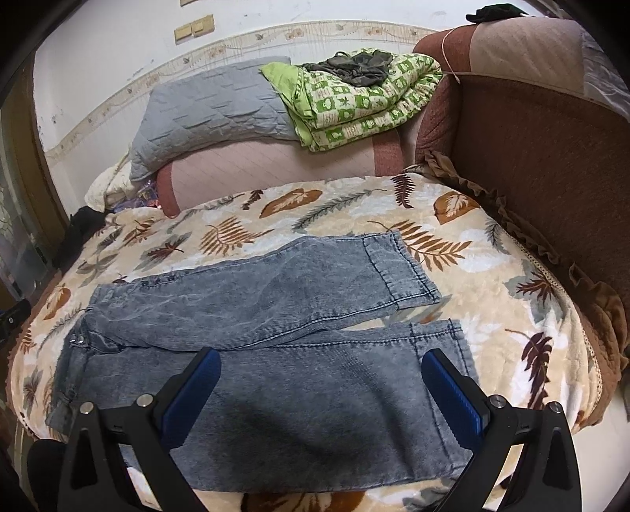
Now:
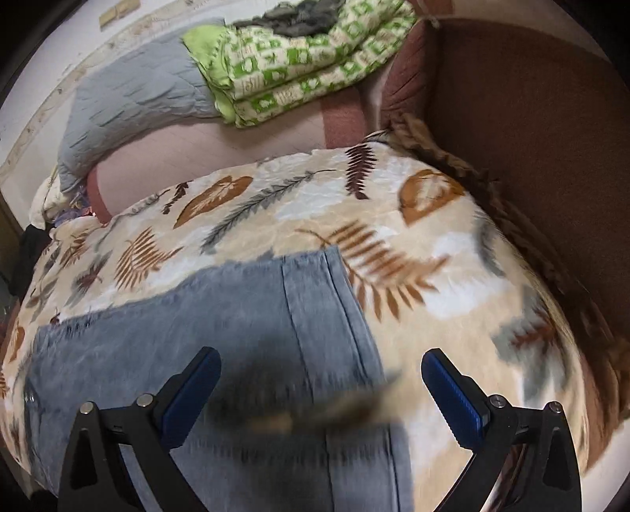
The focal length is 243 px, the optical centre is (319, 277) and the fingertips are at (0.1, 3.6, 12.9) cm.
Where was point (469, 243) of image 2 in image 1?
[484, 235]
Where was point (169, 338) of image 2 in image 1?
[277, 279]
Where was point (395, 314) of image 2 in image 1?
[440, 268]
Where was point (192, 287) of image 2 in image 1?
[295, 248]
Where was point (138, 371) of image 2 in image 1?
[240, 305]
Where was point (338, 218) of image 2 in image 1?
[395, 217]
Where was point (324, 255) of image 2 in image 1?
[392, 234]
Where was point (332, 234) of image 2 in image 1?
[392, 225]
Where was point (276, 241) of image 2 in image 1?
[354, 227]
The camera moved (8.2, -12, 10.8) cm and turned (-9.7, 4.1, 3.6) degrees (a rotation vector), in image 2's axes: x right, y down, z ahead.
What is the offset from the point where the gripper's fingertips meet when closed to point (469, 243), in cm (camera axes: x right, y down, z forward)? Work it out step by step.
Match in image 1: (484, 235)
Lens distortion: too large to triangulate
Depth ≈ 27.7 cm
Right of the camera ≈ 20.1 cm
Down from the camera ≈ -4.5 cm
From the fingertips = (right, down, depth) − fingertips = (20.1, -4.5, 27.7) − (0.1, 3.6, 12.9) = (20.0, -8.1, 14.8) cm
Between the fingers? no
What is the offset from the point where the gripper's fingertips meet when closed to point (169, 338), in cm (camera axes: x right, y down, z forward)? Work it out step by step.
Match in image 1: (277, 279)
Lens distortion: too large to triangulate
Depth ≈ 23.0 cm
Right of the camera ≈ -16.9 cm
Down from the camera ≈ 6.8 cm
From the fingertips = (right, down, depth) − fingertips = (-16.9, 6.8, 23.0) − (0.1, 3.6, 12.9) = (-17.0, 3.2, 10.1) cm
Between the fingers? no
